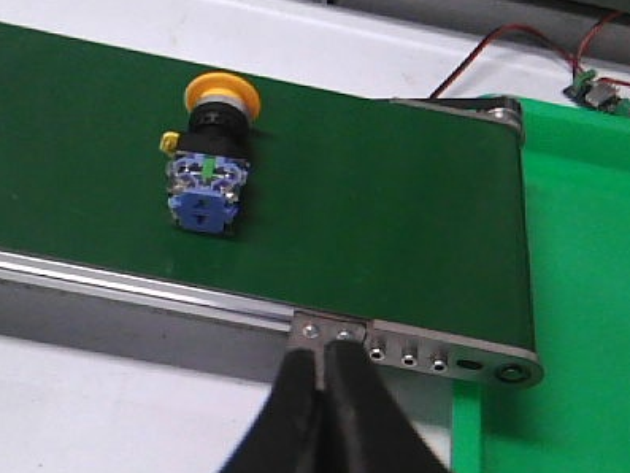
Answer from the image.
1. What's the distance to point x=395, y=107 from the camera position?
around 436 mm
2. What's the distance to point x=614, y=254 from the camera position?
around 479 mm
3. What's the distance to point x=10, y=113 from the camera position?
around 384 mm
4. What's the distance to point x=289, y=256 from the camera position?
around 358 mm
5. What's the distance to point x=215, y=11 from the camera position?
around 576 mm
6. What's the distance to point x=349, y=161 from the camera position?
around 403 mm
